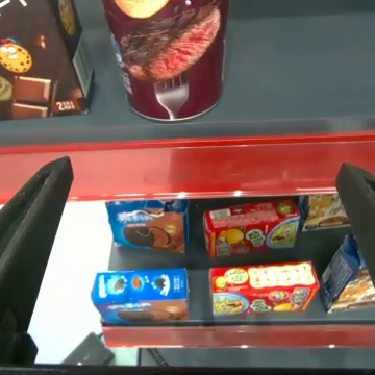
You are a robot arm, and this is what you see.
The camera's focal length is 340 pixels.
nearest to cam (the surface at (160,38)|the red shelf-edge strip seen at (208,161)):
The surface at (160,38).
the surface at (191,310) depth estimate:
54.2 cm.
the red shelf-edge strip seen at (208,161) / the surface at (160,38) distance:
7.6 cm.
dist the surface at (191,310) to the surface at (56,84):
43.5 cm.
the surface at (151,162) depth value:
21.2 cm.
